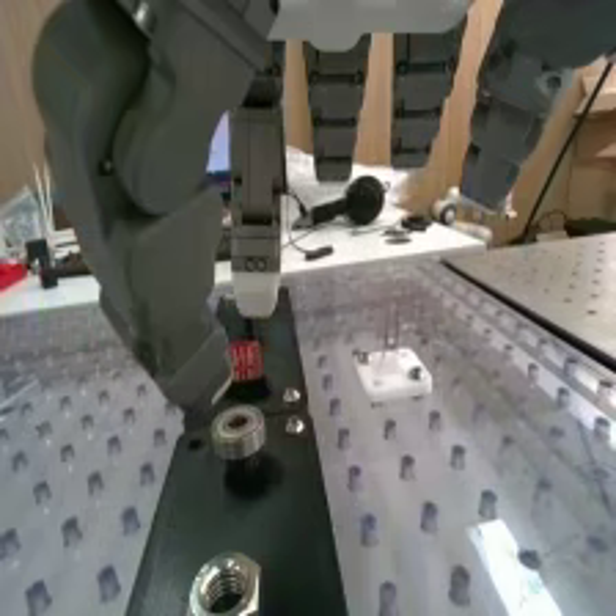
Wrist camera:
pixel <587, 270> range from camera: 36.7 cm
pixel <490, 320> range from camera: 28.8 cm
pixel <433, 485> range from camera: 15.9 cm
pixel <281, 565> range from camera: 12.6 cm
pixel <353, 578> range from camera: 12.8 cm
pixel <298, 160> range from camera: 106.9 cm
